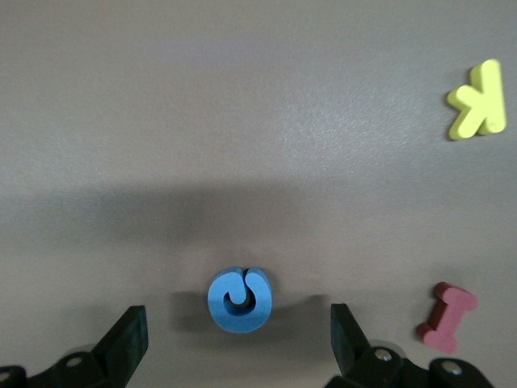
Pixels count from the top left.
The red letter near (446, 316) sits 0.10 metres from the gripper's fingertips.
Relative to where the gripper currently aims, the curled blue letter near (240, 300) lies 0.00 metres right and 0.01 metres up.
